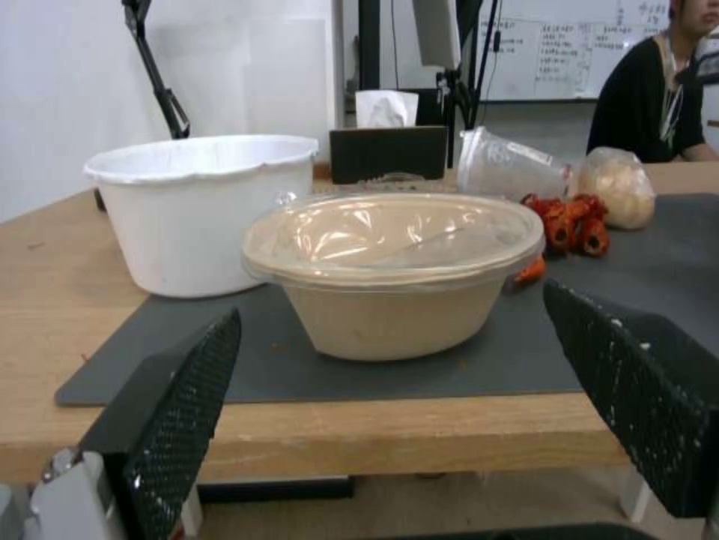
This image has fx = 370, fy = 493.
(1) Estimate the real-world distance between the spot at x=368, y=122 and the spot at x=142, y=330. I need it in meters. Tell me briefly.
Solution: About 0.544 m apart.
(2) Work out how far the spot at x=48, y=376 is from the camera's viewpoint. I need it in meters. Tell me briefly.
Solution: Depth: 0.254 m.
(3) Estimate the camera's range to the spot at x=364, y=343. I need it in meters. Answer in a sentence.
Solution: I'd say 0.230 m.
